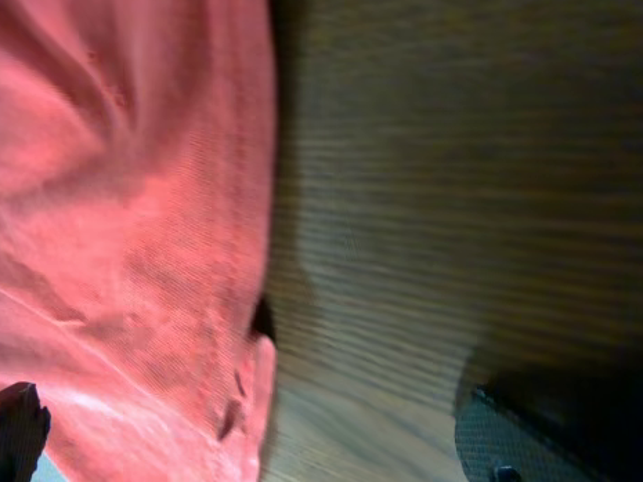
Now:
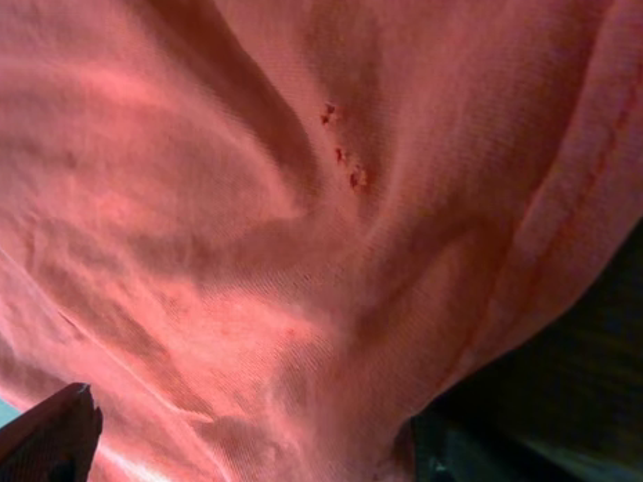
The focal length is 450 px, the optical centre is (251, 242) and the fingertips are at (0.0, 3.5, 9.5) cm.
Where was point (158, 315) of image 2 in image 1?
[33, 251]
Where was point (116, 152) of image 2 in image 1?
out of view
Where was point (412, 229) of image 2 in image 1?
[156, 127]
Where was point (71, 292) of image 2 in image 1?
out of view
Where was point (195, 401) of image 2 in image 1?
[69, 311]
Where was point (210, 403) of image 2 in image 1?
[80, 310]
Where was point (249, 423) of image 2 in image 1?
[109, 312]
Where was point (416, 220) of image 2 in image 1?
[156, 119]
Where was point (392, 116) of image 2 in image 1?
[129, 51]
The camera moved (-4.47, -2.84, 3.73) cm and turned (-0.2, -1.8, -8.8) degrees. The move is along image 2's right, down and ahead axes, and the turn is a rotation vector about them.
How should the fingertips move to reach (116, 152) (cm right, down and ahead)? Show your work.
In image 1: out of view, so can't triangulate
Depth by eye ≈ 13.9 cm
Right of the camera = (x − centre x) × depth ÷ focal length = (116 − 251) × 13.9 ÷ 450 = -4.2 cm
Down from the camera = (y − centre y) × depth ÷ focal length = (152 − 242) × 13.9 ÷ 450 = -2.8 cm
Offset = (right, down, depth) − fingertips = (-4.2, -2.8, 13.9) − (0.0, 3.5, 9.5) = (-4.2, -6.3, 4.4) cm
Is that point where the fingertips would close? no
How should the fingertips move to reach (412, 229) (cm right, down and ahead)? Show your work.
In image 1: (156, 127)
Lens distortion: small
With the camera's turn undone = (156, 127) rotated by (0.2, 1.8, 8.8) degrees = (189, 114)
Parallax in x = 189 − 412 = -223 px
Pixels from centre = 189 − 251 = -62 px
Depth = (focal length × move right − pixels from centre × move ahead) ÷ parallax = (450 × (-4.47) − (-62) × 3.73) ÷ (-223) = (-2011.5 − (-231.26)) ÷ (-223) = -1780.24 ÷ (-223) = 8.0 cm
Right of the camera = (x − centre x) × depth ÷ focal length = (412 − 251) × 8.0 ÷ 450 = 2.9 cm
Down from the camera = (y − centre y) × depth ÷ focal length = (229 − 242) × 8.0 ÷ 450 = -0.2 cm
Offset = (right, down, depth) − fingertips = (2.9, -0.2, 8.0) − (0.0, 3.5, 9.5) = (2.9, -3.7, -1.5) cm
Is that point where the fingertips would close? no
